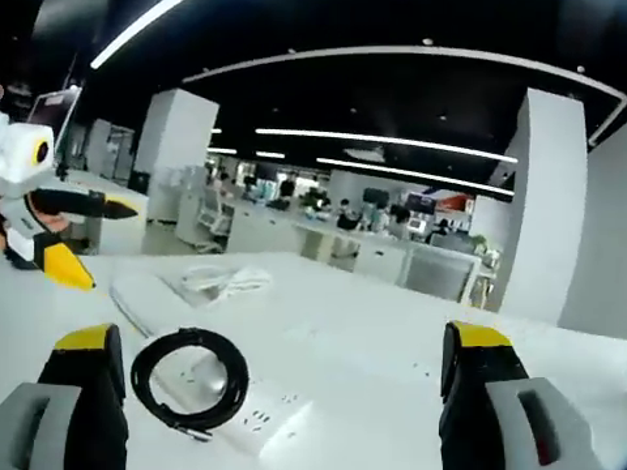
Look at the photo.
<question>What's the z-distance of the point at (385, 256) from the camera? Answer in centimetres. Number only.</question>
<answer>228.2</answer>
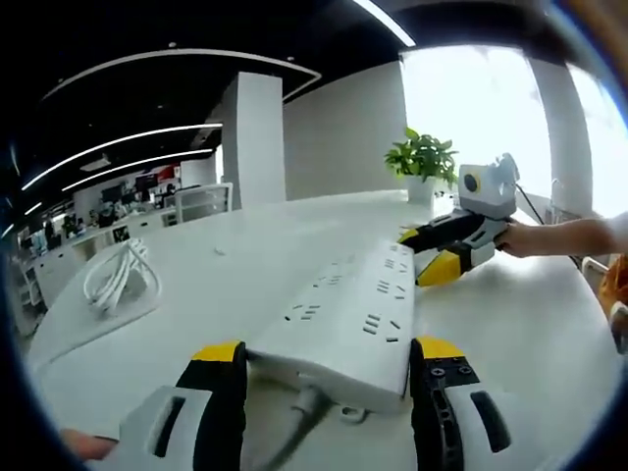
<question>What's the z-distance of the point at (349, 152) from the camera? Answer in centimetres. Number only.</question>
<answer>267.5</answer>
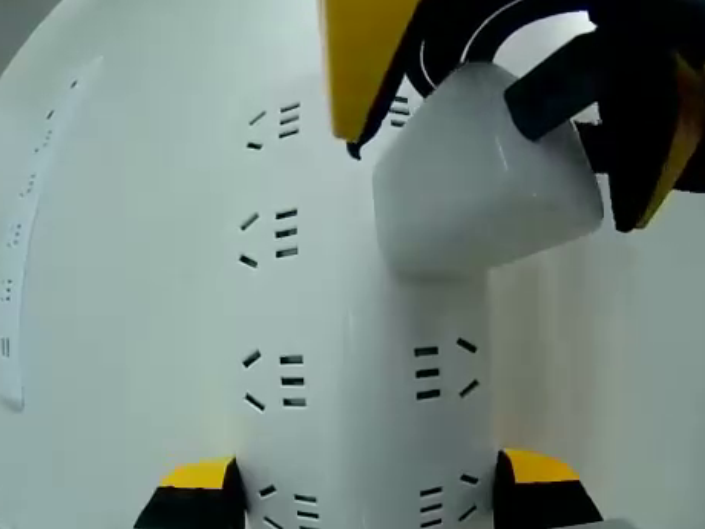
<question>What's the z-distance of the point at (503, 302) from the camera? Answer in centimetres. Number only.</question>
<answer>12.4</answer>
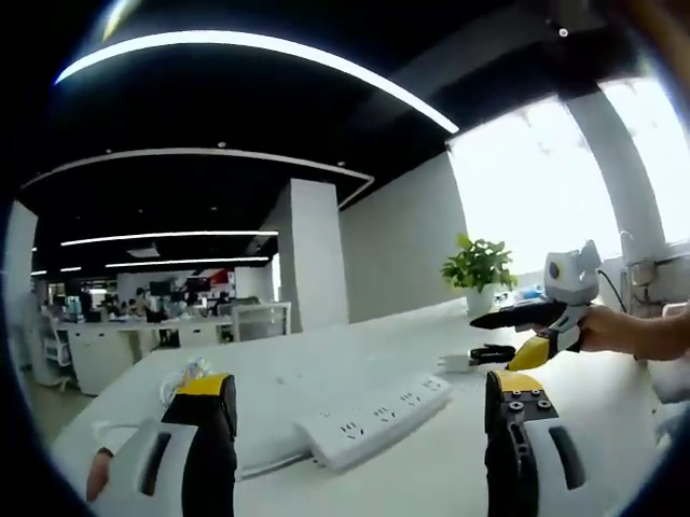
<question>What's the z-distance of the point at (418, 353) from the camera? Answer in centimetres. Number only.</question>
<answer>51.5</answer>
